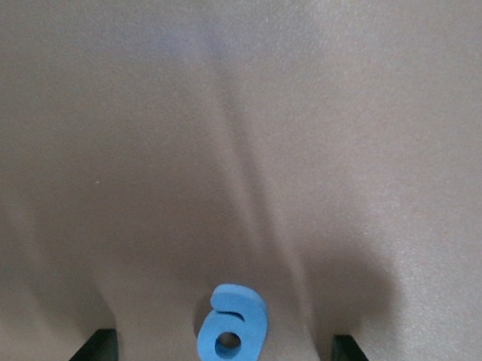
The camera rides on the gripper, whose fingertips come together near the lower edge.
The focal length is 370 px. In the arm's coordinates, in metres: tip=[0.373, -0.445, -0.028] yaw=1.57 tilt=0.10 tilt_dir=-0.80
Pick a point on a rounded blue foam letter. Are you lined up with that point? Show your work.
Rounded blue foam letter: pixel (239, 313)
Spot straight below the gripper: (226, 350)
Gap right in the image ≈ 0.009 m
Gap up in the image ≈ 0.027 m
Image right, in the arm's axes = (cos(yaw), sin(yaw)) = (cos(1.57), sin(1.57)) = (0.001, 1.000)
Image up, in the arm's axes = (-sin(yaw), cos(yaw)) = (-1.000, 0.001)
Move = gap right × image right + gap up × image up = 0.009 × (0.001, 1.000) + 0.027 × (-1.000, 0.001) = (-0.027, 0.009) m
Goal = tip + move = (0.373, -0.445) + (-0.027, 0.009) = (0.346, -0.436) m
Length of the move = √((-0.027)² + 0.009²) = 0.028 m
Lined up (within 0.02 m)? 0.028 ≥ 0.02, so no
